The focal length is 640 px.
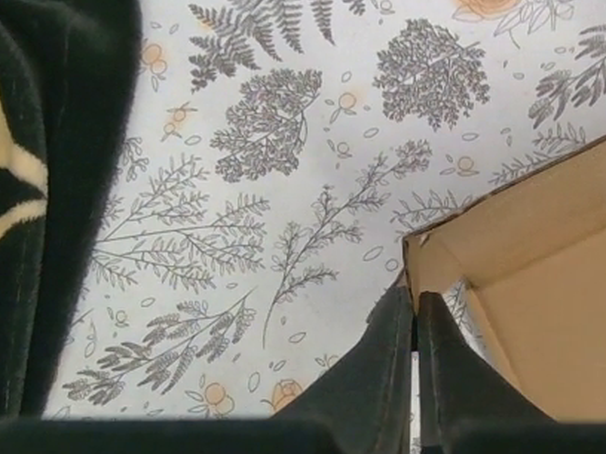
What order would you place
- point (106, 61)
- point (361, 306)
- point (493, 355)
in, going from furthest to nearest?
point (106, 61) → point (361, 306) → point (493, 355)

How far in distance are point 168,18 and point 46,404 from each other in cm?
21.9

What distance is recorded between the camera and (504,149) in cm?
30.5

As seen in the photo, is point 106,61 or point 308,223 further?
point 106,61

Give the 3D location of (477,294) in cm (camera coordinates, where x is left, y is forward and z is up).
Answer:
(-8.0, 28.5, -3.1)

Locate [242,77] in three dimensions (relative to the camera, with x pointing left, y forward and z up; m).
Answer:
(0.031, 0.363, 0.082)

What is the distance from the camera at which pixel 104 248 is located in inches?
14.61

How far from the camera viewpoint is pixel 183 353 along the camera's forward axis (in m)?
0.34

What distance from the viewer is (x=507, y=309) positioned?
0.28m

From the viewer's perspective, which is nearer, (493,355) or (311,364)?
(493,355)

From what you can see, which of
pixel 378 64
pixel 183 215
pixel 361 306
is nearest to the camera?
pixel 361 306

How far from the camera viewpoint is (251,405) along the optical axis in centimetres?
32.5

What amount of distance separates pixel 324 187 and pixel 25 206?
156 millimetres

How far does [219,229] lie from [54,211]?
0.303 feet

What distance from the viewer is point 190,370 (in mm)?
340

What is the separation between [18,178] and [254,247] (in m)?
0.13

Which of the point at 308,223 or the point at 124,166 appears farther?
the point at 124,166

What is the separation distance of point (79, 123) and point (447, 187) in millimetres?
209

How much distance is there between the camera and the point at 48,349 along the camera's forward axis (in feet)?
1.20

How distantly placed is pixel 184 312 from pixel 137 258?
41 millimetres

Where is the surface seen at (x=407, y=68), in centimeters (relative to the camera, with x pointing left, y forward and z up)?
(-5.5, 33.0, 8.3)

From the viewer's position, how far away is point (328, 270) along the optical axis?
1.065ft

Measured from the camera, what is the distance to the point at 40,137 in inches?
14.71
